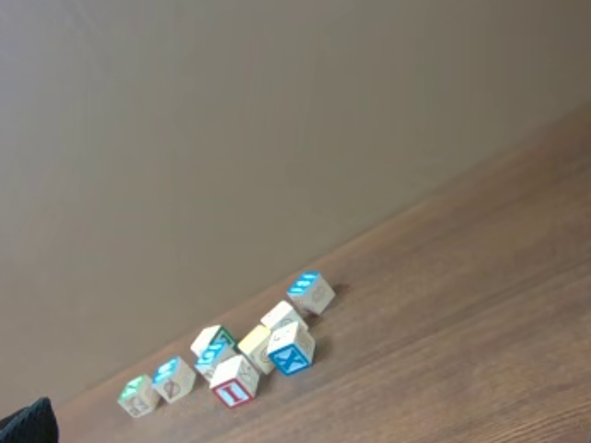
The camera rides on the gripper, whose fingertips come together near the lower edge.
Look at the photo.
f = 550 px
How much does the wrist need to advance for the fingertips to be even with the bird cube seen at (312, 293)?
Still 39.8 cm.
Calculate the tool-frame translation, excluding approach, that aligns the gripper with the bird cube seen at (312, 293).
It's 1.4 cm to the left and 21.0 cm down.
